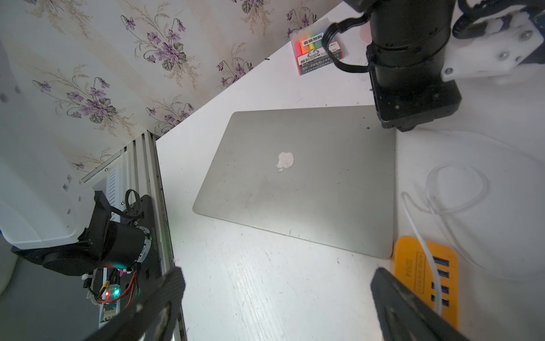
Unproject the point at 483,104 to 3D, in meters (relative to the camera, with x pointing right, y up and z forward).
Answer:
(0.293, 0.084, 0.264)

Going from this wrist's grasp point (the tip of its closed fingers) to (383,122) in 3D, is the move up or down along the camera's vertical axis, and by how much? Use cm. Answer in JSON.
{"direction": "up", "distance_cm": 9.8}

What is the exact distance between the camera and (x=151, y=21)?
393mm

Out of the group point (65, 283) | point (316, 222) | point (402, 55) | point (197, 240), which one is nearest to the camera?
point (402, 55)

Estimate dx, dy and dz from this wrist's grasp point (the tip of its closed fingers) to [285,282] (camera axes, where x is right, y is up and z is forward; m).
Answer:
(0.016, -0.085, 0.151)

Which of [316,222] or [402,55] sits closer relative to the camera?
[402,55]

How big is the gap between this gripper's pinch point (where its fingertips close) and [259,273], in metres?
0.187

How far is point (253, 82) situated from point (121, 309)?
1.553 ft

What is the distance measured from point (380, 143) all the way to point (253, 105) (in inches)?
10.45

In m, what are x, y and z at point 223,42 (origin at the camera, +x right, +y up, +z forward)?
(-0.121, 0.298, 0.478)

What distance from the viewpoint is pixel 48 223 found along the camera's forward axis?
0.196m

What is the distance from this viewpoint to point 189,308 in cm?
27.4

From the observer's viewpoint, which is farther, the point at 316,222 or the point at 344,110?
the point at 344,110

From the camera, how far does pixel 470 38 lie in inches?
6.82

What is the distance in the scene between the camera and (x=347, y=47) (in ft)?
1.347

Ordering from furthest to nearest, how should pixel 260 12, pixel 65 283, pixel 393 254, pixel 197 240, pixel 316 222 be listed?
pixel 260 12, pixel 65 283, pixel 197 240, pixel 316 222, pixel 393 254

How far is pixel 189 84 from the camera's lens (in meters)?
0.500

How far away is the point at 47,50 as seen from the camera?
349 mm

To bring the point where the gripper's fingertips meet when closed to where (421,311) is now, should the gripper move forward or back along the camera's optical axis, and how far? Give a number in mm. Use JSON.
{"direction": "back", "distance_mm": 28}

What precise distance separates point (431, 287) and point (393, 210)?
8.0 cm

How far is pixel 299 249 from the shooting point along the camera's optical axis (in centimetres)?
25.9

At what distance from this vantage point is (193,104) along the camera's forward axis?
53.6cm

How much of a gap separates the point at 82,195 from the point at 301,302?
0.301m

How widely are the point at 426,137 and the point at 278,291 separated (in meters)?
0.282

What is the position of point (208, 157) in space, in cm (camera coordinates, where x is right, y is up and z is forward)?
(-13.2, 2.3, 39.9)

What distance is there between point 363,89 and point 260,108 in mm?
202

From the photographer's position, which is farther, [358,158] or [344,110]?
[344,110]
